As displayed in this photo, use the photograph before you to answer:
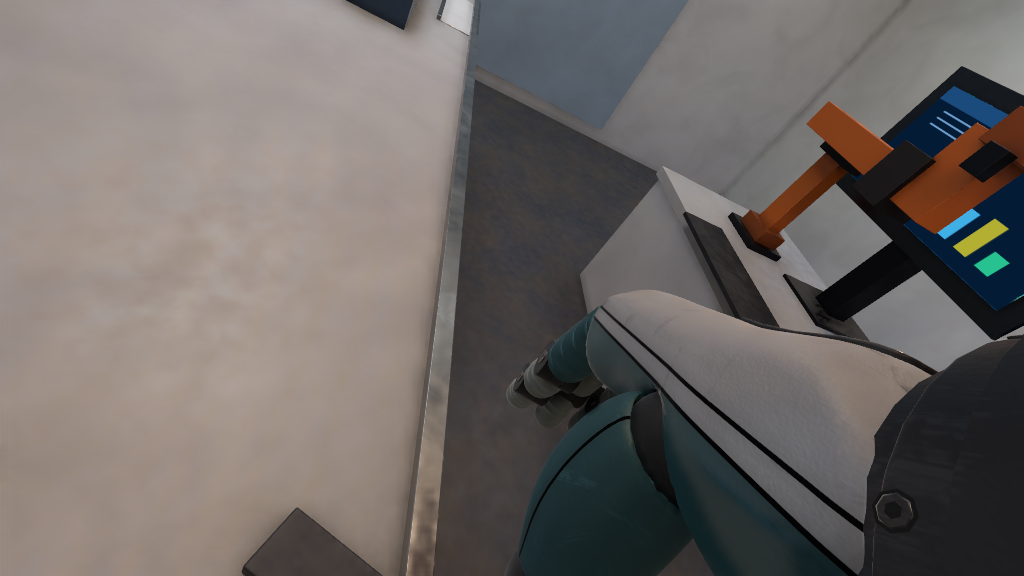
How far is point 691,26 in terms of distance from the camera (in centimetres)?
361.6

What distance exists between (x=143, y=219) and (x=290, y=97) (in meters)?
0.436

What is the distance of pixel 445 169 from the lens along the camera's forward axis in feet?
3.255

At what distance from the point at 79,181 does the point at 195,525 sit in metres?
0.461

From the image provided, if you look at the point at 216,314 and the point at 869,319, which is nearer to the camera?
the point at 216,314

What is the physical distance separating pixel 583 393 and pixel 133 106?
2.762 ft

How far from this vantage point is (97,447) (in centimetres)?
40.4

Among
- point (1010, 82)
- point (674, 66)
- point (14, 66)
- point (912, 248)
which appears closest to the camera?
point (14, 66)

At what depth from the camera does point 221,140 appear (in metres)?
0.729

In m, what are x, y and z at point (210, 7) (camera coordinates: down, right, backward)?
(-0.605, -0.650, -0.979)

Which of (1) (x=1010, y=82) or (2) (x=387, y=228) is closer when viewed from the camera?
(2) (x=387, y=228)

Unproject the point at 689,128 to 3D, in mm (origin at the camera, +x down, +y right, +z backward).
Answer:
(-1481, 1648, -4215)

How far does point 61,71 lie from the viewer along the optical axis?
0.669 metres

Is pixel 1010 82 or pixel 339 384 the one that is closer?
pixel 339 384

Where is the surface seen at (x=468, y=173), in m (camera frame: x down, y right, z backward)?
(-0.697, -0.265, -2.765)

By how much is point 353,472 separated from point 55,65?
0.751 meters

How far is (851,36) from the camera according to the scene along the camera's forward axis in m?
3.701

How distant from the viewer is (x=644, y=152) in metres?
4.373

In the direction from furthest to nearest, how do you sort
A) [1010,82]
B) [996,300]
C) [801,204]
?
[1010,82], [801,204], [996,300]

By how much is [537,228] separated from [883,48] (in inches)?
129.92

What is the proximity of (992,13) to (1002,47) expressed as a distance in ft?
1.010

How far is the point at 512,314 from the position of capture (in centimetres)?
210.4

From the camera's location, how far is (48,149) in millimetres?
575
